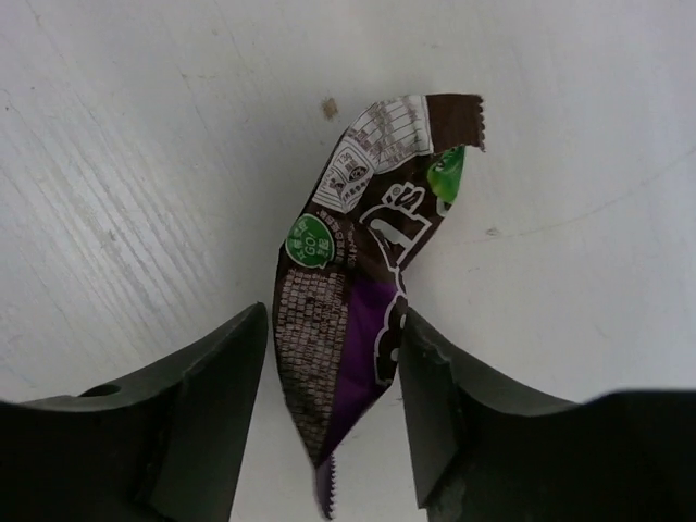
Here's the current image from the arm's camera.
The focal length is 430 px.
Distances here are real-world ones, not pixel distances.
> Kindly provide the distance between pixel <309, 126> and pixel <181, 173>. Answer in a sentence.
The actual distance between pixel <309, 126> and pixel <181, 173> is close to 4.3 centimetres.
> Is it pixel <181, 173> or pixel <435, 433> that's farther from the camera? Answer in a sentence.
Between pixel <181, 173> and pixel <435, 433>, the greater distance from the camera belongs to pixel <181, 173>.
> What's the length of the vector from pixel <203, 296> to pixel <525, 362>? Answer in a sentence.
Pixel <525, 362> lies at a distance from pixel <203, 296> of about 13.0 centimetres.
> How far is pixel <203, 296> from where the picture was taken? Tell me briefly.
Looking through the camera, pixel <203, 296> is about 14.6 centimetres away.
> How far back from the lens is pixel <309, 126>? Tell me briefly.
Pixel <309, 126> lies at roughly 13.7 centimetres from the camera.
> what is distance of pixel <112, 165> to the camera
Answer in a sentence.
The distance between the camera and pixel <112, 165> comes out to 13.0 centimetres.
